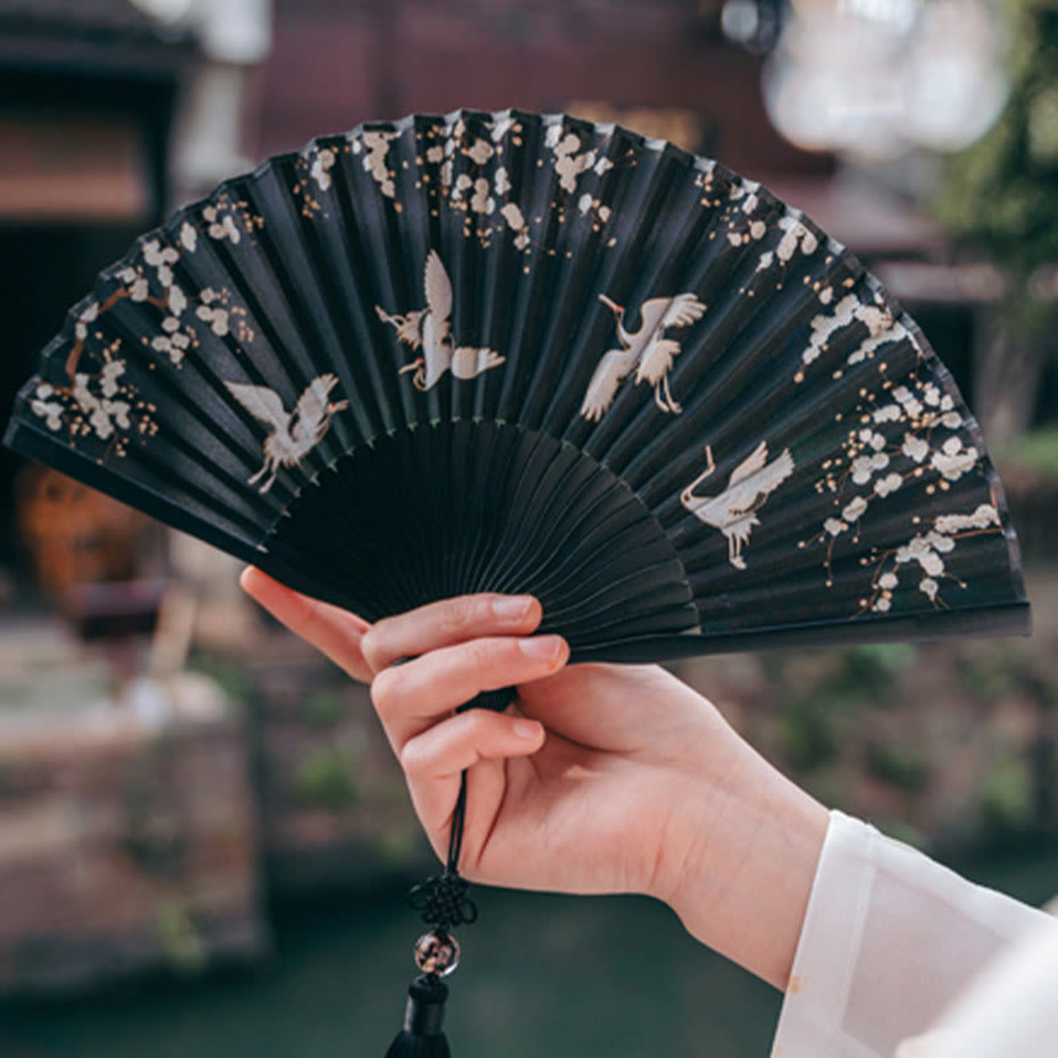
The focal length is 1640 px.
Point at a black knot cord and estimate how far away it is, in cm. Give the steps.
Pixel: (450, 884)
Edge pixels: (439, 929), (466, 773)
Size in pixels = sqrt((466 - 439)^2 + (929 - 773)^2) = 158 px
Physical size ≈ 5.5 cm
Distance from the camera = focal length * physical size / size in pixels = 1640 * 5.5 / 158 = 57.1 cm
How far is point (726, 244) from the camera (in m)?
0.554
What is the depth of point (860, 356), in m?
0.552
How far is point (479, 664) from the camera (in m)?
0.526
